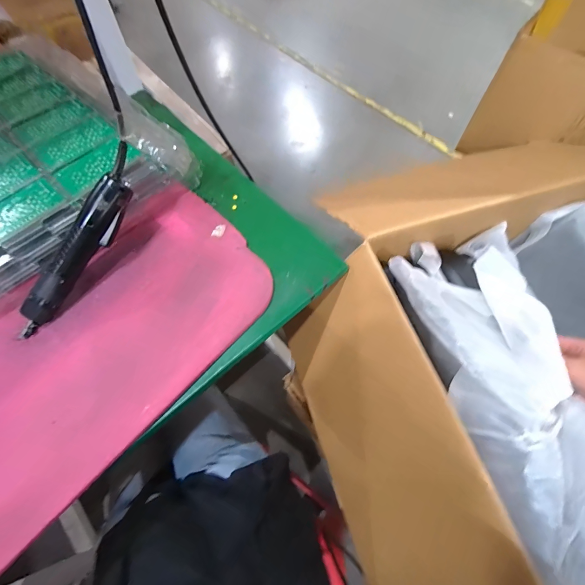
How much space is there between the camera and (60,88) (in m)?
0.516

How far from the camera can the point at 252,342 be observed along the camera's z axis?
405 mm

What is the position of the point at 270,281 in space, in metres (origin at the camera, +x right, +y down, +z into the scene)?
(-0.030, -0.015, 0.435)

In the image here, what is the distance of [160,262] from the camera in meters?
0.444

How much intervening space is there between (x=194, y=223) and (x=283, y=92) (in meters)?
1.896

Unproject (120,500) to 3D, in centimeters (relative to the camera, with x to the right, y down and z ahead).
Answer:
(-28.2, 34.1, 52.5)

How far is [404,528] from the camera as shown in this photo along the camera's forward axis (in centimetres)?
41.2

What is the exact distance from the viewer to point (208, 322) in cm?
40.2

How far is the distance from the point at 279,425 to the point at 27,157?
0.984m

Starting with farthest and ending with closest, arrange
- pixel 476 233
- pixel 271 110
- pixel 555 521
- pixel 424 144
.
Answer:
pixel 271 110
pixel 424 144
pixel 476 233
pixel 555 521

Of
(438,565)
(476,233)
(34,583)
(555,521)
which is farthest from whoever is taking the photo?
(34,583)

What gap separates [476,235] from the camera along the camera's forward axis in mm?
550

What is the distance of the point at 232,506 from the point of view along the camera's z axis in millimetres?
443

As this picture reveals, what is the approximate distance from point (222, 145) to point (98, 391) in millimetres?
1418

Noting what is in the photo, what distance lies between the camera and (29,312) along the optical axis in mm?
385

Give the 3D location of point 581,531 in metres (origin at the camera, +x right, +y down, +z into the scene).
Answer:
(0.298, 0.246, 0.329)

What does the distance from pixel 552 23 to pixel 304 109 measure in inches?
60.29

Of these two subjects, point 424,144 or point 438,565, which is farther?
point 424,144

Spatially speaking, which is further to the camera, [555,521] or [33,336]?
[33,336]

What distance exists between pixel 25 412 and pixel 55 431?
0.043 m

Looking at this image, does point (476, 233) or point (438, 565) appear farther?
point (476, 233)

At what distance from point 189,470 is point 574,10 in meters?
1.045

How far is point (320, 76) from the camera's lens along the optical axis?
186.8cm
